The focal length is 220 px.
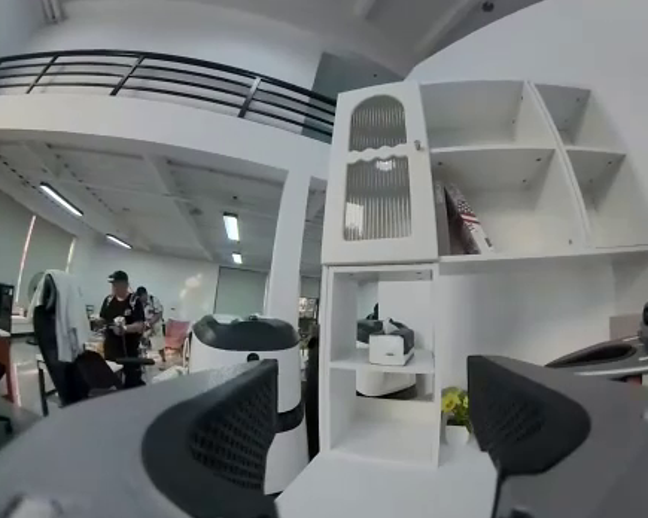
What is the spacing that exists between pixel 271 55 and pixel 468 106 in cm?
313.2

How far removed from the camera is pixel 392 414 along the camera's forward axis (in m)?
0.623

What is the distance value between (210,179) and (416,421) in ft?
9.742

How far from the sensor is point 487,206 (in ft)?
2.138

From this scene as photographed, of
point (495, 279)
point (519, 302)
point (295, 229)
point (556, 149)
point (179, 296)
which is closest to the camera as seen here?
point (556, 149)

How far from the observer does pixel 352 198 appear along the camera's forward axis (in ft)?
1.980

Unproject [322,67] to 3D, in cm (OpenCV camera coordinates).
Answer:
(-14.9, -296.5, 289.0)

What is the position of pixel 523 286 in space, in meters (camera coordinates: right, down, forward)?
(0.909, 0.136, 0.782)

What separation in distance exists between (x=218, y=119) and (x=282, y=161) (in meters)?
0.725

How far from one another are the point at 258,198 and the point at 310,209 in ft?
2.352

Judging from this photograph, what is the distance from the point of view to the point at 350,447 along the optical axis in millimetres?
504

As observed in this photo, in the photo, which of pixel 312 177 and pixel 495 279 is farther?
pixel 312 177

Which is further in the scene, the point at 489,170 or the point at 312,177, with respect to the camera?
the point at 312,177

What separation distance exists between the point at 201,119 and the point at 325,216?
78.16 inches

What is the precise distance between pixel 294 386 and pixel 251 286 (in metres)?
5.161

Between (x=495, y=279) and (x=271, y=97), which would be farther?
(x=271, y=97)

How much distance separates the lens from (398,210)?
21.16 inches

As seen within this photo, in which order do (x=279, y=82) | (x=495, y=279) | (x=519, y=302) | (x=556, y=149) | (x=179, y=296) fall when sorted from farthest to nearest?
1. (x=179, y=296)
2. (x=279, y=82)
3. (x=495, y=279)
4. (x=519, y=302)
5. (x=556, y=149)

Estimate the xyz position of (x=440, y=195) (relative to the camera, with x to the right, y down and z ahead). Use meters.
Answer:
(0.329, -0.185, 0.573)

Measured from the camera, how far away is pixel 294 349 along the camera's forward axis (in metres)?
1.048

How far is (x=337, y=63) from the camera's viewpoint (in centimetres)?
285.7

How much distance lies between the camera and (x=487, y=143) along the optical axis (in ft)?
2.242

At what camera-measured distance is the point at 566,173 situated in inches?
14.25
